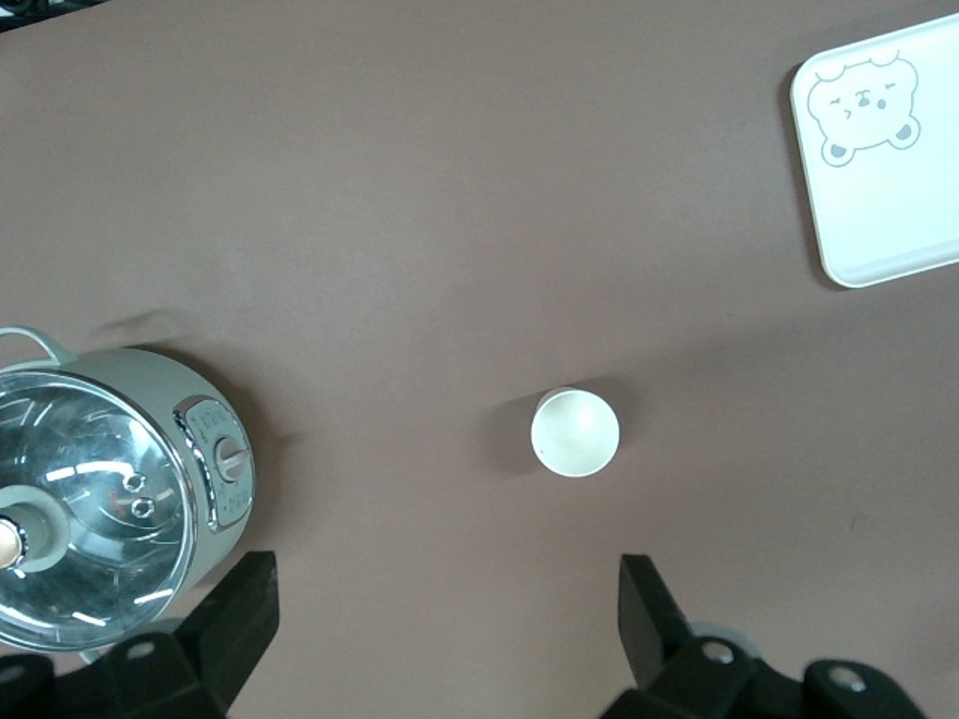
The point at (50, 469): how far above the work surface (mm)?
78mm
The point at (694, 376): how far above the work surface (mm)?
0mm
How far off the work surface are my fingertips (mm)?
423mm
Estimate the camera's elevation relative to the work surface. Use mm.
578mm
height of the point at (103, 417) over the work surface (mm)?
86mm
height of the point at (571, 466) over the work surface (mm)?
77mm
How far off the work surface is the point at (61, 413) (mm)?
82mm
